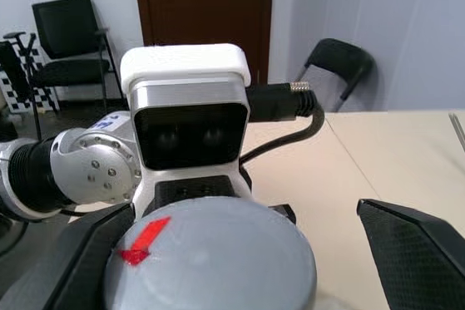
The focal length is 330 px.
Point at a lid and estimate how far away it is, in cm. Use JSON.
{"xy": [210, 280], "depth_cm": 6.9}
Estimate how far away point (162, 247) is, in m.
0.077
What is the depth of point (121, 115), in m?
0.240
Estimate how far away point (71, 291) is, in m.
0.059
